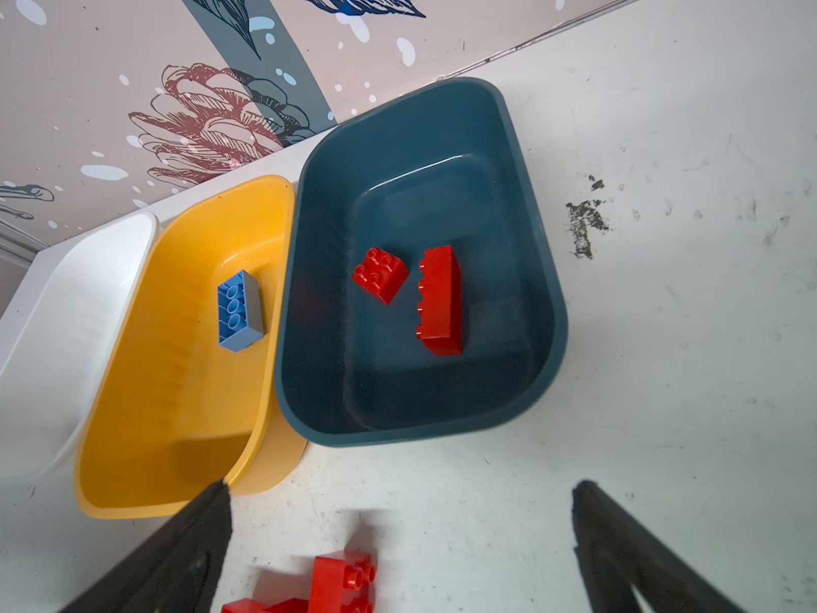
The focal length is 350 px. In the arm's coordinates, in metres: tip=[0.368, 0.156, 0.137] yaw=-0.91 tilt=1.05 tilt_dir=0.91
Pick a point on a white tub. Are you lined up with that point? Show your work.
White tub: at (23, 437)
Spot straight below the gripper: (485, 508)
Error right in the picture ≈ -0.428 m
Error up in the picture ≈ 0.060 m
Picture right, in the arm's axes = (cos(yaw), sin(yaw)) = (cos(-0.91), sin(-0.91)) = (0.614, -0.790)
Picture up, in the arm's axes = (-sin(yaw), cos(yaw)) = (0.790, 0.614)
Move = error right × picture right + error up × picture up = -0.428 × (0.614, -0.790) + 0.060 × (0.790, 0.614) = (-0.215, 0.375) m
Goal = tip + move = (0.368, 0.156) + (-0.215, 0.375) = (0.153, 0.531) m
Length of the move = √((-0.215)² + 0.375²) = 0.432 m
Lined up (within 0.02 m)? 0.432 ≥ 0.02, so no
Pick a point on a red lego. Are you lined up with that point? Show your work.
Red lego: at (381, 273)
Spot straight below the gripper: (485, 508)
Error right in the picture ≈ -0.056 m
Error up in the picture ≈ 0.148 m
Picture right, in the arm's axes = (cos(yaw), sin(yaw)) = (cos(-0.91), sin(-0.91)) = (0.614, -0.790)
Picture up, in the arm's axes = (-sin(yaw), cos(yaw)) = (0.790, 0.614)
Move = error right × picture right + error up × picture up = -0.056 × (0.614, -0.790) + 0.148 × (0.790, 0.614) = (0.083, 0.135) m
Goal = tip + move = (0.368, 0.156) + (0.083, 0.135) = (0.451, 0.291) m
Length of the move = √(0.083² + 0.135²) = 0.158 m
Lined up (within 0.02 m)? 0.158 ≥ 0.02, so no
